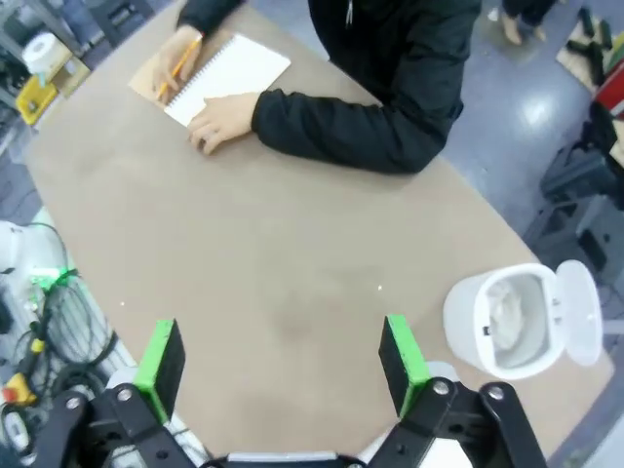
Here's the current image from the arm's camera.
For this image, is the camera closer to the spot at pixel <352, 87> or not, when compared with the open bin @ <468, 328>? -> No.
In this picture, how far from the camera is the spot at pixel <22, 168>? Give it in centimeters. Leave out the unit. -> 159.7
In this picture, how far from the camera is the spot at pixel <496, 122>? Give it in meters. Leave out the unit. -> 1.472
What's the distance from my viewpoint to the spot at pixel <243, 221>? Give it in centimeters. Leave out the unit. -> 54.5
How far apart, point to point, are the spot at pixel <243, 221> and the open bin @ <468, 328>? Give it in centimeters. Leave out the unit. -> 36.0
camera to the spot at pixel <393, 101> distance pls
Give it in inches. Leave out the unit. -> 18.7
